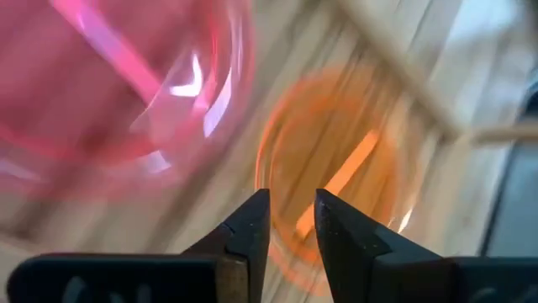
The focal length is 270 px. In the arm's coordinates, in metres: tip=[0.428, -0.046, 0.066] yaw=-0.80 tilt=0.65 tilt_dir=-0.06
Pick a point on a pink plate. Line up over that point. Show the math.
Pink plate: at (126, 76)
Going straight down, the gripper lands at: (230, 191)
Gap right in the picture ~ -0.061 m
Gap up in the picture ~ 0.063 m
Picture right, in the arm's axes = (cos(yaw), sin(yaw)) = (cos(-0.80), sin(-0.80)) = (0.697, -0.717)
Picture up, in the arm's axes = (-sin(yaw), cos(yaw)) = (0.717, 0.697)
Move = gap right * picture right + gap up * picture up = -0.061 * (0.697, -0.717) + 0.063 * (0.717, 0.697) = (0.003, 0.088) m
Target = tip + move = (0.428, -0.046) + (0.003, 0.088) = (0.431, 0.042) m
Length of the move = sqrt(0.003**2 + 0.088**2) = 0.088 m
Lined up already (within 0.02 m)? 0.088 >= 0.02, so no
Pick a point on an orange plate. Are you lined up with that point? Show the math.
Orange plate: at (336, 168)
Going straight down, the gripper lands at: (230, 191)
Gap right in the picture ~ 0.090 m
Gap up in the picture ~ 0.015 m
Picture right, in the arm's axes = (cos(yaw), sin(yaw)) = (cos(-0.80), sin(-0.80)) = (0.697, -0.717)
Picture up, in the arm's axes = (-sin(yaw), cos(yaw)) = (0.717, 0.697)
Move = gap right * picture right + gap up * picture up = 0.090 * (0.697, -0.717) + 0.015 * (0.717, 0.697) = (0.073, -0.054) m
Target = tip + move = (0.428, -0.046) + (0.073, -0.054) = (0.501, -0.100) m
Length of the move = sqrt(0.073**2 + (-0.054)**2) = 0.091 m
Lined up (within 0.02 m)? 0.091 >= 0.02, so no
